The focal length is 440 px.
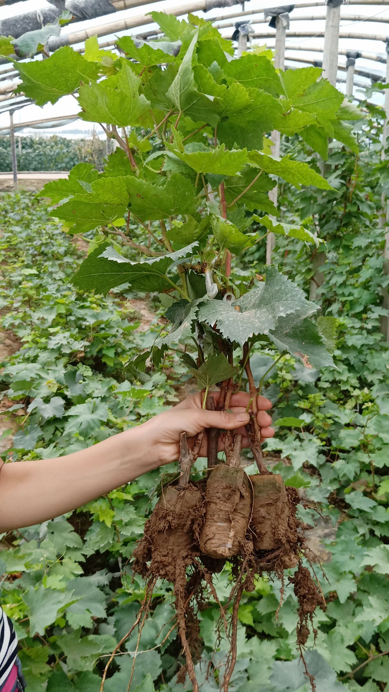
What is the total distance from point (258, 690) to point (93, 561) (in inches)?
39.2

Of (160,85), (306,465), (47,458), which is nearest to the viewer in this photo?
(160,85)

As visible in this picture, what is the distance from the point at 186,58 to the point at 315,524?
2327 mm

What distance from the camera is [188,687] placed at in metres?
1.54

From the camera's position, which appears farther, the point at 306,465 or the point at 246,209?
the point at 306,465

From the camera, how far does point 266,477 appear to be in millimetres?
1186

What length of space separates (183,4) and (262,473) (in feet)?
21.1

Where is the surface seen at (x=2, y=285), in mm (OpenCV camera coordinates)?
(-2430, -771, 5602)

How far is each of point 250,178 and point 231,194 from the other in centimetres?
7

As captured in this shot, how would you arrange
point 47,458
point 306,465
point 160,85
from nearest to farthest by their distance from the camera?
1. point 160,85
2. point 47,458
3. point 306,465

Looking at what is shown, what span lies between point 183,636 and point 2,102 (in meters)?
13.2

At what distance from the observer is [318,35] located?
7355 mm

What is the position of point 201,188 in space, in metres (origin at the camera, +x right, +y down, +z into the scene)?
(0.02, -0.42, 1.17)

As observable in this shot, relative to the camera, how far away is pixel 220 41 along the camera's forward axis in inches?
44.9

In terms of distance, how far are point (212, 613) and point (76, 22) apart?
633 centimetres

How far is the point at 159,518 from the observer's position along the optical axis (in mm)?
1136

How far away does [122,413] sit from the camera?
8.87 feet

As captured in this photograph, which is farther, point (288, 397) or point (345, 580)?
point (288, 397)

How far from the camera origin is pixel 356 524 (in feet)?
7.59

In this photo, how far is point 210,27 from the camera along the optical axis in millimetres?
1065

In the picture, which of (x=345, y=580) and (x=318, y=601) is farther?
(x=345, y=580)

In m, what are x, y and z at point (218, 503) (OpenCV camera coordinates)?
(0.06, 0.40, 1.12)

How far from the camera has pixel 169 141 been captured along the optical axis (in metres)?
1.18
